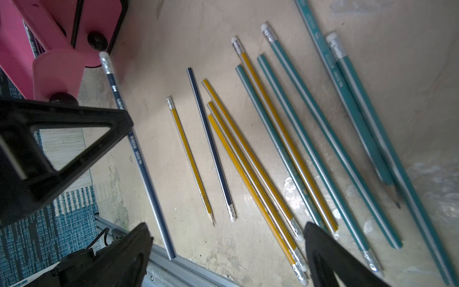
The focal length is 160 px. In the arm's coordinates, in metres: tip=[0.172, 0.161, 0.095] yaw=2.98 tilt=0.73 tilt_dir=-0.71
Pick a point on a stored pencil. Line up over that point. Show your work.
Stored pencil: pixel (198, 180)
Going straight down, the gripper lands at: (277, 190)
Offset right in the image ≈ -0.111 m
Offset up in the image ≈ -0.014 m (as if seen from straight overhead; perspective puts the point's pixel above the landing spot)
Image right, in the arm's axes = (cos(yaw), sin(yaw)) = (cos(2.98), sin(2.98)) = (-0.987, 0.161)
Image up, in the arm's axes = (-sin(yaw), cos(yaw)) = (-0.161, -0.987)
Move = offset right * image right + offset up * image up = -0.111 * (-0.987, 0.161) + (-0.014) * (-0.161, -0.987) = (0.112, -0.004) m
Target = tip + move = (0.172, 0.161) + (0.112, -0.004) = (0.284, 0.157) m
Distance to move = sqrt(0.112^2 + (-0.004)^2) = 0.112 m
Lined up before the move (within 0.02 m)? 0.112 >= 0.02, so no
